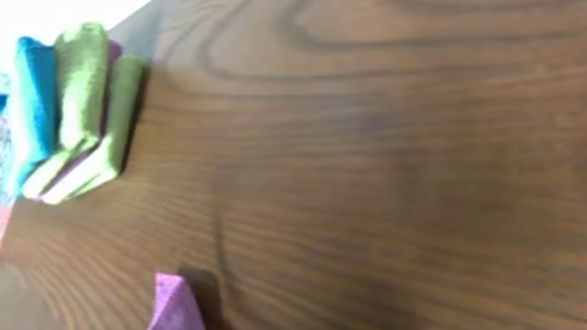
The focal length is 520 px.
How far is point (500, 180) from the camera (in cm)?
17.0
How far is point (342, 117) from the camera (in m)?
0.24
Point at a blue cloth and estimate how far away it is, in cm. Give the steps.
Pixel: (32, 112)
Edge pixels: (32, 40), (32, 171)
Size in pixels = 171 − 40 = 131 px
Actual size ≈ 12.0 cm
Depth = focal length × actual size ÷ size in pixels = 520 × 12.0 ÷ 131 = 47.6 cm
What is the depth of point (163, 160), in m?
0.40
